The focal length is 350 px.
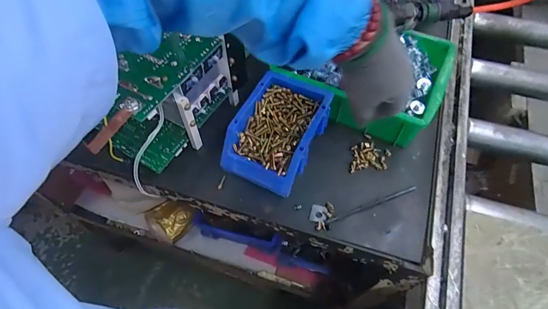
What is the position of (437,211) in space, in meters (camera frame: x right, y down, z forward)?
(0.226, 0.079, 0.479)

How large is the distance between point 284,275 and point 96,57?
710 millimetres

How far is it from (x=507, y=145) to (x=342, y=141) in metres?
0.283

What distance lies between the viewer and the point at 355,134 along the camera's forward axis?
0.526 meters

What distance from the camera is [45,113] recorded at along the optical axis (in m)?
0.174

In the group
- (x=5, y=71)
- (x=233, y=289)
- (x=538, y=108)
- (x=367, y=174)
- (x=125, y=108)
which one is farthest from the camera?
(x=233, y=289)

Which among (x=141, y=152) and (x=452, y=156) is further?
(x=452, y=156)

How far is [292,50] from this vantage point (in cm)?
27.0

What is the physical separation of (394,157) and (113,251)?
1035 millimetres

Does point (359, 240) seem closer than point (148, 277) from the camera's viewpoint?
Yes

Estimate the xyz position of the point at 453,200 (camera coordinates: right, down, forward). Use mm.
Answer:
(252, 65, 486)

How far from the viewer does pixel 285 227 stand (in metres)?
0.452

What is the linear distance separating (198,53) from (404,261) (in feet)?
1.189

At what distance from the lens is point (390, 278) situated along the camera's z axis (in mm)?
472

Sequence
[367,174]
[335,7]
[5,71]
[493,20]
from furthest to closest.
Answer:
[493,20]
[367,174]
[335,7]
[5,71]

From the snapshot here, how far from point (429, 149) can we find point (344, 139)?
0.127 metres

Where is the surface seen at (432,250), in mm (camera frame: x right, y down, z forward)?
(199, 120, 434)

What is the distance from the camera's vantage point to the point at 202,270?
1.137 m

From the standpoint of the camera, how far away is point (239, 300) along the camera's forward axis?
1.092 meters

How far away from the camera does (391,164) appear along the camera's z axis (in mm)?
501

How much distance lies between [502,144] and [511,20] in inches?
11.65

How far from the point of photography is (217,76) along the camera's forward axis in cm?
49.5

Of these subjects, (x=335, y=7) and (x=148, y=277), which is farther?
(x=148, y=277)
